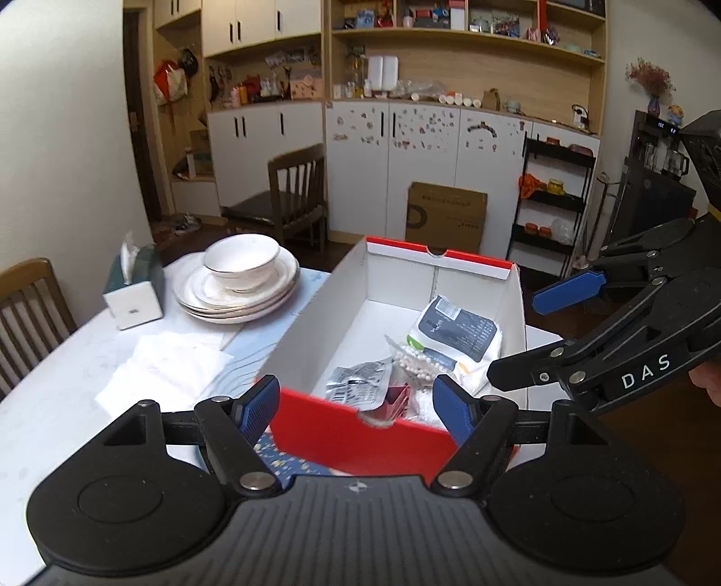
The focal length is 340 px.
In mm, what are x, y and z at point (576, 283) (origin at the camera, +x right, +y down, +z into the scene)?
(150, -12, 195)

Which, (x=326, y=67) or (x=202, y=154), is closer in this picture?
(x=326, y=67)

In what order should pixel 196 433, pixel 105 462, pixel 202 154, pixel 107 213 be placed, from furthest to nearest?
pixel 202 154 → pixel 107 213 → pixel 196 433 → pixel 105 462

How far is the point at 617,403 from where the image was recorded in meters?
0.098

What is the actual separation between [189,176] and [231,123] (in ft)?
2.397

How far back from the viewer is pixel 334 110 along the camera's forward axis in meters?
1.819

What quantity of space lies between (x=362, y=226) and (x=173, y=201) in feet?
6.142

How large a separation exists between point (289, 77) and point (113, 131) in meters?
1.578

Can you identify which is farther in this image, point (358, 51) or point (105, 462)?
point (358, 51)

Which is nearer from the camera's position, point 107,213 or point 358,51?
point 107,213

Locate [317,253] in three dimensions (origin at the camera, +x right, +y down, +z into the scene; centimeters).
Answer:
(-25.6, -30.3, 217.1)

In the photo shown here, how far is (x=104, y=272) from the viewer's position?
1.014 m

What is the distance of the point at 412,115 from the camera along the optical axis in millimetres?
1681

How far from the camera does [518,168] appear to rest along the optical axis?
160.0 cm

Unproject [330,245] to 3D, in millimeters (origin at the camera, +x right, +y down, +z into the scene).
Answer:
(-177, -375, 2287)

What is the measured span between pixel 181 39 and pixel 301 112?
1648mm

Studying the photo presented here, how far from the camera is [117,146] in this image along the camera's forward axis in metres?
0.919

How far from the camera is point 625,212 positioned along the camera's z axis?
1502 millimetres

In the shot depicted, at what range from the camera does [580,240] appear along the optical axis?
1709 mm

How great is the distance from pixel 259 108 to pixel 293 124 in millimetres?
301

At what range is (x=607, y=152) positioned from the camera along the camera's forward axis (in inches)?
62.10

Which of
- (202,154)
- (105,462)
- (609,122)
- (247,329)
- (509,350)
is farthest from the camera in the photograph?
(202,154)

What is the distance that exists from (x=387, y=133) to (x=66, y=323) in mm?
1831
